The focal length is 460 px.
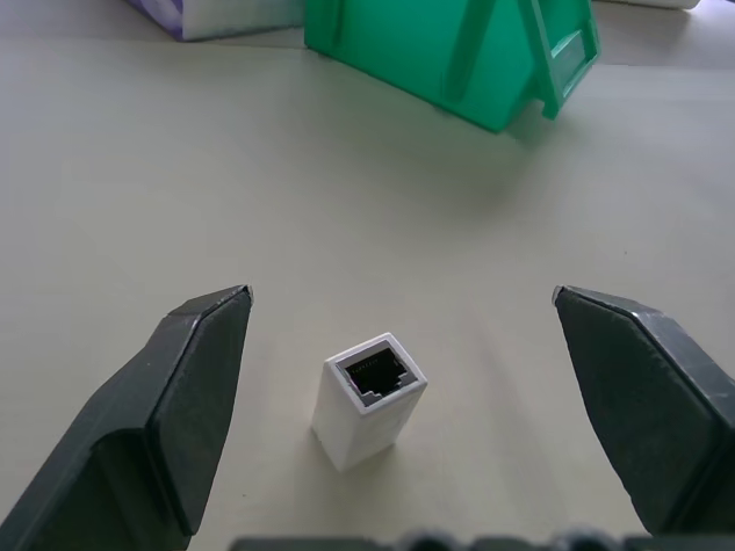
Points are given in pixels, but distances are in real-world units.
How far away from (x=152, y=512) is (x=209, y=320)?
0.098ft

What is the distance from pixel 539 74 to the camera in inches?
8.82

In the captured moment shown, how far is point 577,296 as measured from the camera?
0.096m

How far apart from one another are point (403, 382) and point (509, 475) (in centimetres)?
5.1

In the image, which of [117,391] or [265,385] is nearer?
[117,391]

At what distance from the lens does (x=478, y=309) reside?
0.566ft

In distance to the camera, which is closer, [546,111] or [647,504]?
[647,504]

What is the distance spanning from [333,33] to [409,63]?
5.0 cm

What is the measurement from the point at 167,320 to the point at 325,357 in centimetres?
7.5

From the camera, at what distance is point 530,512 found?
0.125 metres

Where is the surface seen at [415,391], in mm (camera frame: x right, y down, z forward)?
(11, 28, 111)

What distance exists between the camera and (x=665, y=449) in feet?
0.219

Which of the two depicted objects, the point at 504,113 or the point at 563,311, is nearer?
the point at 563,311

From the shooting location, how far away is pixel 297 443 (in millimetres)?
129

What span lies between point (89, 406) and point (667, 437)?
8.2cm

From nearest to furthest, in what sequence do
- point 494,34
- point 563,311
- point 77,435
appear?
1. point 77,435
2. point 563,311
3. point 494,34

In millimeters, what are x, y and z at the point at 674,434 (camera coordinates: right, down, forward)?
(44, 23, 65)

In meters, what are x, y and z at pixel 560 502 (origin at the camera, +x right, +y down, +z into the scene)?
(0.055, 0.065, 0.128)

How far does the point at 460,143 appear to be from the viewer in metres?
0.257

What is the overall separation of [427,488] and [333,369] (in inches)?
1.91

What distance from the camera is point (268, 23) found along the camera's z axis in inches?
11.14

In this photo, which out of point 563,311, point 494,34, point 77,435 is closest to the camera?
point 77,435

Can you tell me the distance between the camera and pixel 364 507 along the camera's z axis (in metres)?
0.120
